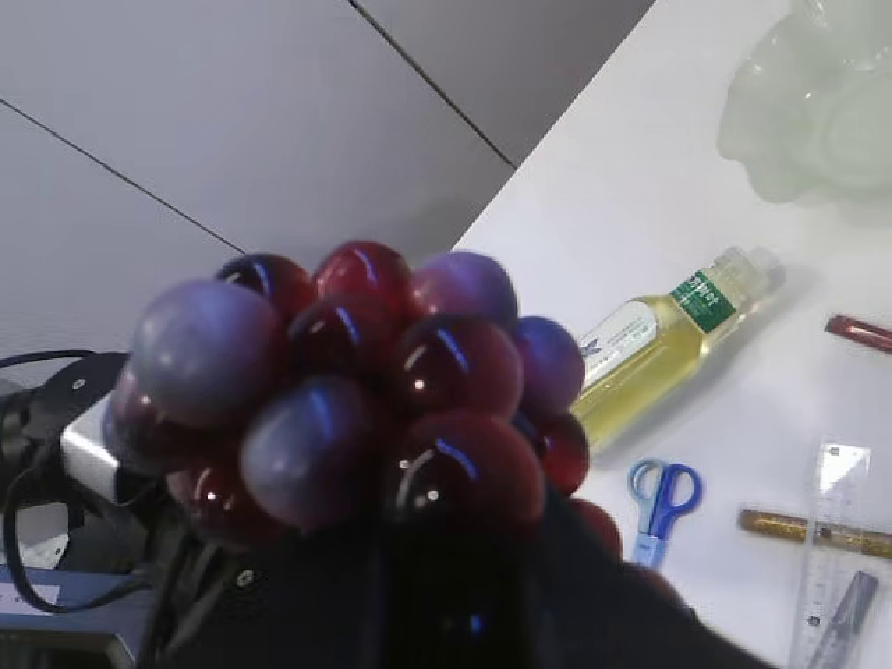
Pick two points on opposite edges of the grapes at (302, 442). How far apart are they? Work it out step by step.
Real size ~ 1.8 cm
Edges: (259, 414), (369, 487)
Size in pixels = sqrt((369 - 259)**2 + (487 - 414)**2) = 132 px
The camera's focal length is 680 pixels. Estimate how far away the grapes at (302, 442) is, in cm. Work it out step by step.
Depth = focal length * real size / size in pixels = 680 * 1.8 / 132 = 9.3 cm
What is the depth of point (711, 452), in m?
0.496
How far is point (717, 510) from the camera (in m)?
0.474
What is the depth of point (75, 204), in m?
0.925
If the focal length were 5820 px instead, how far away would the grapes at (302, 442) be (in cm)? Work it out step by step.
Depth = focal length * real size / size in pixels = 5820 * 1.8 / 132 = 79.4 cm
